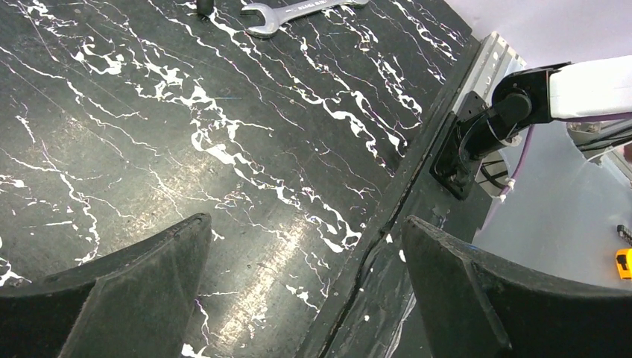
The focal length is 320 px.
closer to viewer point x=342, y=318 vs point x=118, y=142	Point x=118, y=142.
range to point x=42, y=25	0.301 m.
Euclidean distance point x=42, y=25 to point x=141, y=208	0.199 m.
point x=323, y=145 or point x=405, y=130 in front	Point x=323, y=145.
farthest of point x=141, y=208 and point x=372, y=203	Point x=372, y=203.
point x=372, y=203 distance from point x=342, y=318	0.139 m.
